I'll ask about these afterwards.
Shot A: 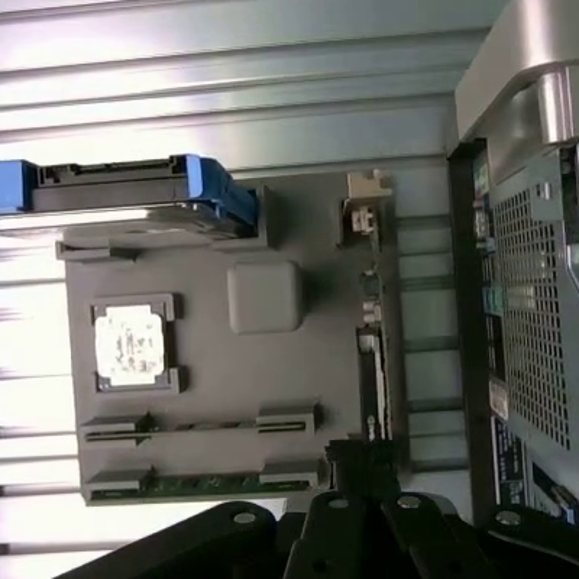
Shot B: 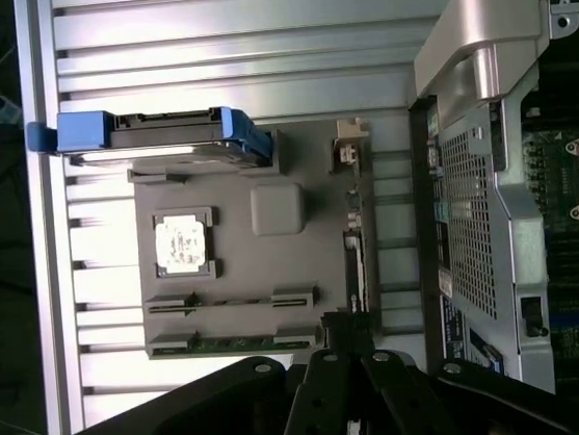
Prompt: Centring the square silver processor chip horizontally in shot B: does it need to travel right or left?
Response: Right

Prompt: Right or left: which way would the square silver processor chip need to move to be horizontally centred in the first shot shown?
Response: Right

